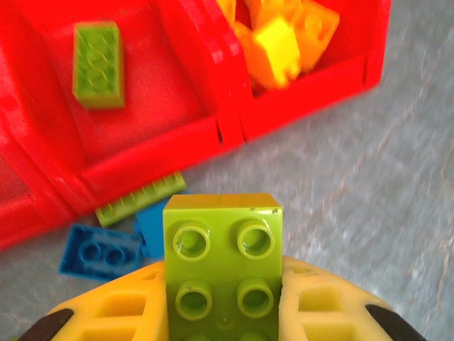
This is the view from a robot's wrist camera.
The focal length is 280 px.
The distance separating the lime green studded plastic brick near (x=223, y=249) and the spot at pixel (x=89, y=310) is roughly 34 millimeters.
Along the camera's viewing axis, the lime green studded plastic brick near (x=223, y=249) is 74 millimeters out.
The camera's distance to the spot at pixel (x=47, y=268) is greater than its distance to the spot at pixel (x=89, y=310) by 133 millimeters.
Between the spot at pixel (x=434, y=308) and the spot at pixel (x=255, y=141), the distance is 183 millimeters.
